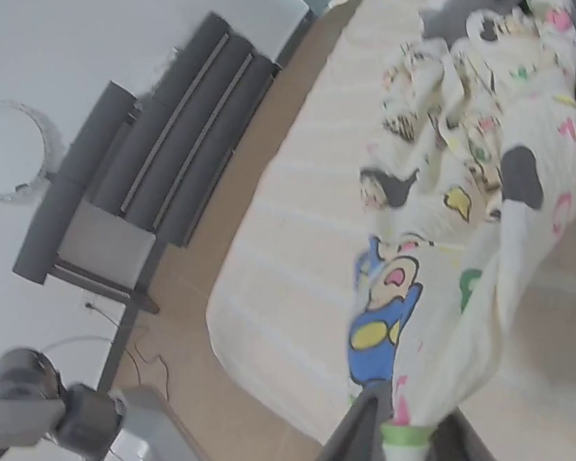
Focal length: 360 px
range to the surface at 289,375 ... 0.41 m
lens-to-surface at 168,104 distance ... 1.85 m
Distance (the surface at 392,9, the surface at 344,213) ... 0.44 m
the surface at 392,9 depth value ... 0.60 m
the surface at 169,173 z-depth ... 1.90 m
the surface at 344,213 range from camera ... 0.45 m
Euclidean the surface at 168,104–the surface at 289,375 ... 1.77 m
